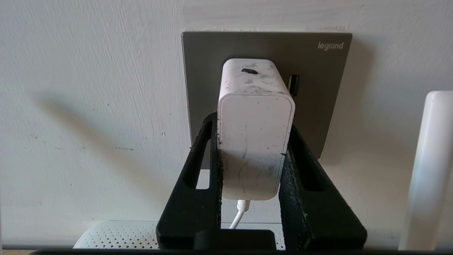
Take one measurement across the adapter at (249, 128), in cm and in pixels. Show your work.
True size ≈ 2.9 cm
Endpoints: (217, 128), (290, 130)
Apparent size = √((290 - 217)² + (130 - 128)²) = 73 px
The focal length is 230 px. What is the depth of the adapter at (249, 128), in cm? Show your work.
Depth = focal length · true size / apparent size = 230 · 2.9 / 73 = 9.1 cm
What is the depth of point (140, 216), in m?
0.196
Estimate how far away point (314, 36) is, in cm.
11.6
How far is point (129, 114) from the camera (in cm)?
14.9
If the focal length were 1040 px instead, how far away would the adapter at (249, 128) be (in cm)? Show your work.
Depth = focal length · true size / apparent size = 1040 · 2.9 / 73 = 41.3 cm
